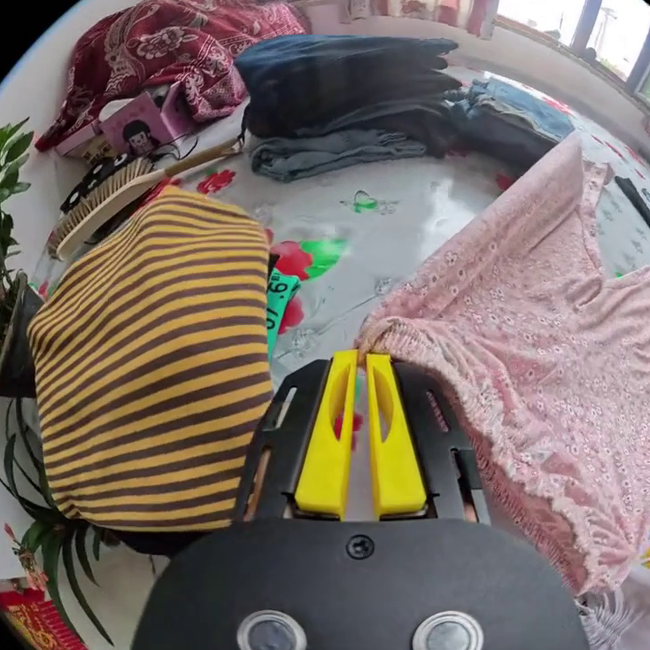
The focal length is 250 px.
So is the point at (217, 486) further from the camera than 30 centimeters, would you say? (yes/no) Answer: No.
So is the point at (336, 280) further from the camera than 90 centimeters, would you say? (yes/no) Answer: No.
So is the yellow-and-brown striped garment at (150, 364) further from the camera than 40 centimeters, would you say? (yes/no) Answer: No.
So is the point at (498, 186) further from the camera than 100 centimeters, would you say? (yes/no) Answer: No.
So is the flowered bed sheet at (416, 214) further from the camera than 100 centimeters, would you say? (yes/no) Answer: No.
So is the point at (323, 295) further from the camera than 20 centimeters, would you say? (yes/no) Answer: Yes.
